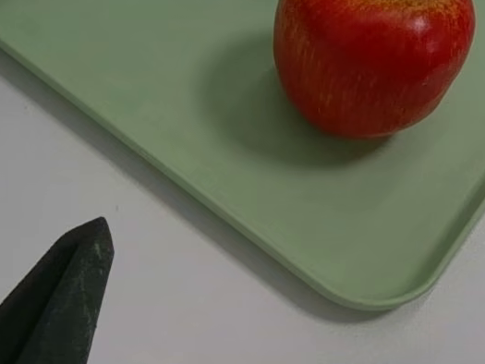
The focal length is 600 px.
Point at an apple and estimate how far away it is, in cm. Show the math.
Pixel: (374, 18)
Opposite edges: (273, 32), (473, 32)
Size in pixels = 473 - 273 = 200 px
True size ≈ 7.6 cm
Depth = focal length · true size / size in pixels = 600 · 7.6 / 200 = 22.8 cm
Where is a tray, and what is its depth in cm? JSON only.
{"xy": [127, 5], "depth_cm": 28.0}
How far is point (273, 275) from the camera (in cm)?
24.1
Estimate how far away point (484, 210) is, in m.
0.259
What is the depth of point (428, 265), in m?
0.250
